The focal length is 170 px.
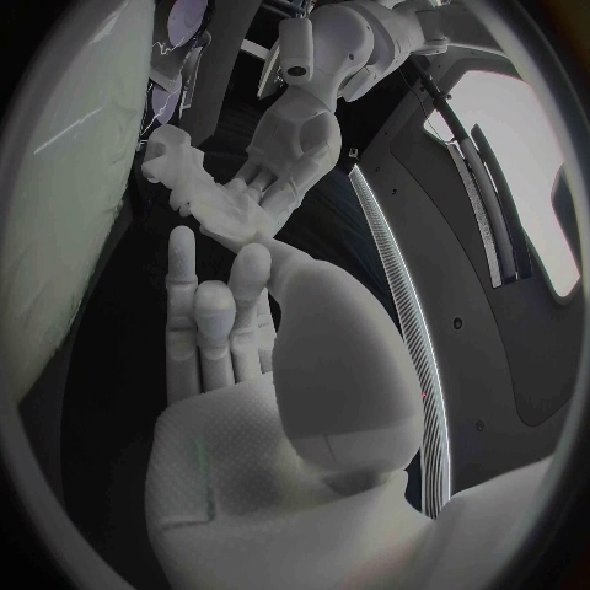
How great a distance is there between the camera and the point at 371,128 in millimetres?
1971

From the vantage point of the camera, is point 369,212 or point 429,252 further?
point 369,212

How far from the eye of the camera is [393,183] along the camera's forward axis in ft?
5.504

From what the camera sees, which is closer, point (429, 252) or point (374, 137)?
point (429, 252)

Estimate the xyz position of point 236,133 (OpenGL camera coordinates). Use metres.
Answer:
(-0.461, 1.112, -1.123)

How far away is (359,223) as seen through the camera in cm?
167.6

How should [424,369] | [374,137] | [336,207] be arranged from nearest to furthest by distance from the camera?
[424,369]
[336,207]
[374,137]

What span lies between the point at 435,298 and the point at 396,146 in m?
1.722

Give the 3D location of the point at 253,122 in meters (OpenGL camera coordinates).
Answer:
(-0.399, 1.515, -1.415)

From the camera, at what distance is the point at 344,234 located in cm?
133.1

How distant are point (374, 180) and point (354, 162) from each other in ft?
2.334

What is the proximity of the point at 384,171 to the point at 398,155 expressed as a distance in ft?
0.962

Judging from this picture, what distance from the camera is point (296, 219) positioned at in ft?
3.354

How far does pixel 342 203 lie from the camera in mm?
1658

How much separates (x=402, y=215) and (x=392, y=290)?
2.506ft

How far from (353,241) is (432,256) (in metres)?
0.773

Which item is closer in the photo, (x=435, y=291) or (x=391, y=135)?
(x=435, y=291)

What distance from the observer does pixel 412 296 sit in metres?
1.243

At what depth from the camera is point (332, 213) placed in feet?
4.528

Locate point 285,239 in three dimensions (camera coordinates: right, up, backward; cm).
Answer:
(-2.3, 24.0, -87.5)

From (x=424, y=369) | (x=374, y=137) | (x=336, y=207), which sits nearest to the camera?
(x=424, y=369)

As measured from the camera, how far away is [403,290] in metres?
1.313

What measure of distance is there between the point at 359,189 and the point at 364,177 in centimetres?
24.3
